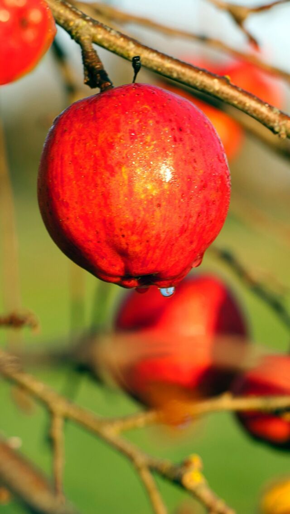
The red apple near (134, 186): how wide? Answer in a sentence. Width-wise, the red apple near (134, 186) comes in at 68 millimetres.
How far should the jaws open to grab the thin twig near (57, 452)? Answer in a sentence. The width of the thin twig near (57, 452) is 5 millimetres.
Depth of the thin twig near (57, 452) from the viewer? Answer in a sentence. The camera's distance to the thin twig near (57, 452) comes out to 497 millimetres.
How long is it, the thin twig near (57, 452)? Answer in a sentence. From one end to the other, the thin twig near (57, 452) is roughly 40 millimetres.
